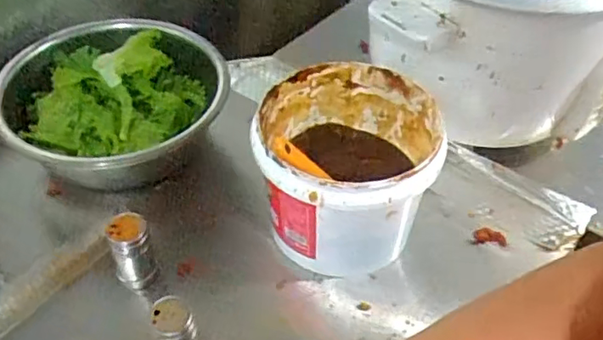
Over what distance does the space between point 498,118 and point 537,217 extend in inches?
4.97

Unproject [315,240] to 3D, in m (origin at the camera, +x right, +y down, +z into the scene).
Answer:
(0.014, 0.070, 0.592)

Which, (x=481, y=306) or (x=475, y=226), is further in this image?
(x=475, y=226)

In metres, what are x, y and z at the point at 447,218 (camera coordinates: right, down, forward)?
(0.172, 0.058, 0.696)

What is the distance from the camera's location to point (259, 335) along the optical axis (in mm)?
628

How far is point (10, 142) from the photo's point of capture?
638mm

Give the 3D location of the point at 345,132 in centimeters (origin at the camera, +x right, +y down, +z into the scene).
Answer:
(5.2, -4.5, 70.6)

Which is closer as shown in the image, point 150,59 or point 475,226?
point 475,226

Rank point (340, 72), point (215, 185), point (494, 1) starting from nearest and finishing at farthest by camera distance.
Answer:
point (494, 1) → point (340, 72) → point (215, 185)

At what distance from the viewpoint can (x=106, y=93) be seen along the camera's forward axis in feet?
2.388

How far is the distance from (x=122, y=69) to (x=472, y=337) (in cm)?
55.6

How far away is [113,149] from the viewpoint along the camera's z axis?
2.268ft

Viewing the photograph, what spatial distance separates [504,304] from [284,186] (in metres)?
0.239

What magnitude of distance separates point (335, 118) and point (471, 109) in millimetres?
165

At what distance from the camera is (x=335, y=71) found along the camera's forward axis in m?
0.649

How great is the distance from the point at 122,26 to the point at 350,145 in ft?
1.196

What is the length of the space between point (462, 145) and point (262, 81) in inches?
12.31

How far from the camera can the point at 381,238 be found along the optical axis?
588 millimetres

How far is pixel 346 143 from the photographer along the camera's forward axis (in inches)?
26.72

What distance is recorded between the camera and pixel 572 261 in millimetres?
358

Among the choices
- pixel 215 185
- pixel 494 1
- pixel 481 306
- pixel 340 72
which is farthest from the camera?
pixel 215 185

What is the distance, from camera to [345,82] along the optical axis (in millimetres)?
658

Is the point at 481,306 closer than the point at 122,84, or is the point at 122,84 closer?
the point at 481,306
